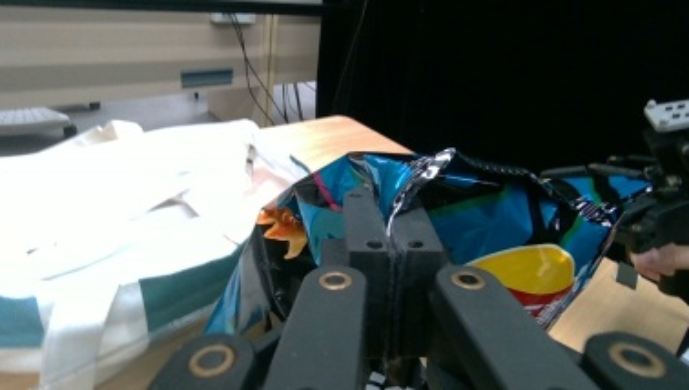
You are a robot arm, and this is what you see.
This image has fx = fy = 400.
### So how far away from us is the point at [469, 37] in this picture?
1367 mm

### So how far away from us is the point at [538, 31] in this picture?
1194 mm

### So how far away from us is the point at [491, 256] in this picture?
130 mm

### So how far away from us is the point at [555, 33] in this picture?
1161 mm

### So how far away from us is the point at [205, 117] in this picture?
2071 mm

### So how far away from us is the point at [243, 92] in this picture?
1792 mm

